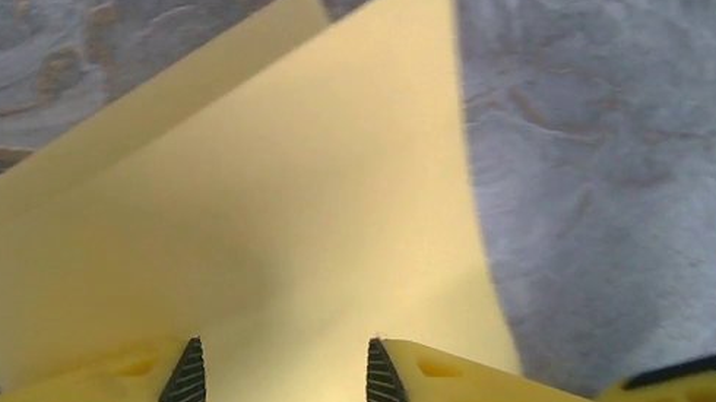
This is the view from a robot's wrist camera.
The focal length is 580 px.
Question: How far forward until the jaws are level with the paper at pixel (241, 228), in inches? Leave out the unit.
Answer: 1.1

